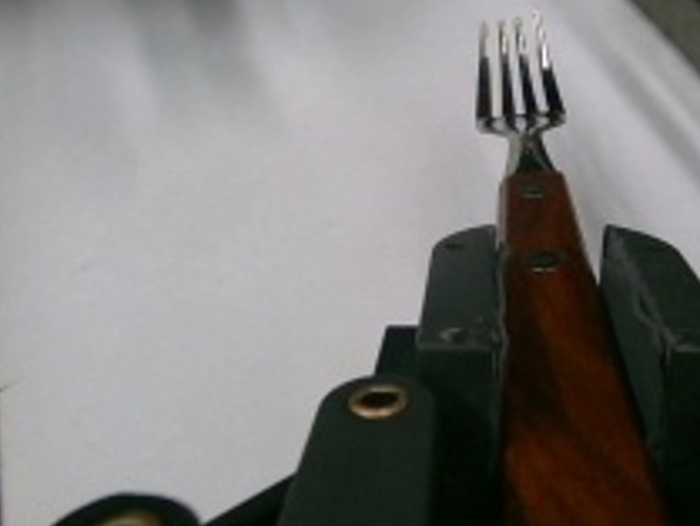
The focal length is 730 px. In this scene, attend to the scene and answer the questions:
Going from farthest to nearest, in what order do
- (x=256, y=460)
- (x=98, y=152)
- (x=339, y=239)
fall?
(x=98, y=152)
(x=339, y=239)
(x=256, y=460)

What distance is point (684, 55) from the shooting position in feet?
0.839

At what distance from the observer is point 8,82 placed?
34.0 cm

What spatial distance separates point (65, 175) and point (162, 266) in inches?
2.61

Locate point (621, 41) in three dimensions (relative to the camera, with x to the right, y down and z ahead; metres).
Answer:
(0.107, -0.088, 0.272)

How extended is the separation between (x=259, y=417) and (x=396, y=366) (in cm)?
14.6

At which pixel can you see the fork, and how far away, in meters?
(527, 112), 0.213 meters

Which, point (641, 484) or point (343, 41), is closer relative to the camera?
point (641, 484)

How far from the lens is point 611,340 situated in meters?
0.091

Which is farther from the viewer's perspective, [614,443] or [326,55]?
[326,55]

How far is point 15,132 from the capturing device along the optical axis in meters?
0.321

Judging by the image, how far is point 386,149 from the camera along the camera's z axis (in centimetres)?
27.0

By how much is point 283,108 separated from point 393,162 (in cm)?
5.6

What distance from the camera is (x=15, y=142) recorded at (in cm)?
31.7

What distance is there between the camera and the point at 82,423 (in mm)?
237

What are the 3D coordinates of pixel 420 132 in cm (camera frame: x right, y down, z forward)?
(2.7, -4.9, 27.0)

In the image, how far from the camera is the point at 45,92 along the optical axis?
330mm

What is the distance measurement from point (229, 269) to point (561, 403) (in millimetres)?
187
